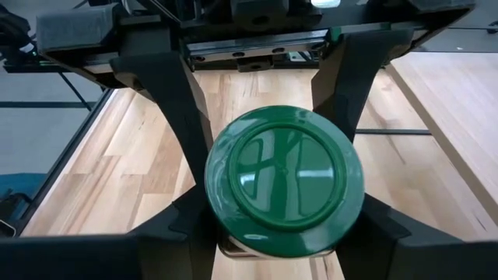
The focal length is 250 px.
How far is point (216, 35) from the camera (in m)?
0.116
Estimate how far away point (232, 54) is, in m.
0.125
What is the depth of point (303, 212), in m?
0.066
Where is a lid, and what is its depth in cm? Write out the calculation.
Pixel: (284, 176)
Edge pixels: (206, 187), (361, 175)
Size in the image = √((361 − 206)² + (187 − 175)²) = 155 px
Real size ≈ 4.5 cm
Depth = focal length × real size ÷ size in the image = 250 × 4.5 ÷ 155 = 7.3 cm
